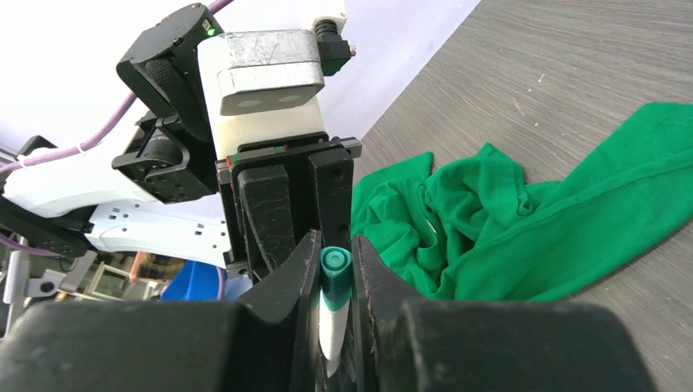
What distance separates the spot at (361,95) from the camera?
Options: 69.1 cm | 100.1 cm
69.1 cm

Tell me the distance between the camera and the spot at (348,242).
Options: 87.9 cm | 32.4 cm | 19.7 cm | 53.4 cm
19.7 cm

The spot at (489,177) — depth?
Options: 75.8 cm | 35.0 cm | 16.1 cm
35.0 cm

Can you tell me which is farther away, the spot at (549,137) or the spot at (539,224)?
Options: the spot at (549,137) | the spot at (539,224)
the spot at (549,137)

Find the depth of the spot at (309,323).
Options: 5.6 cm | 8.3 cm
8.3 cm

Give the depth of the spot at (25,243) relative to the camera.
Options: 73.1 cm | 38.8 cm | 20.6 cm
38.8 cm

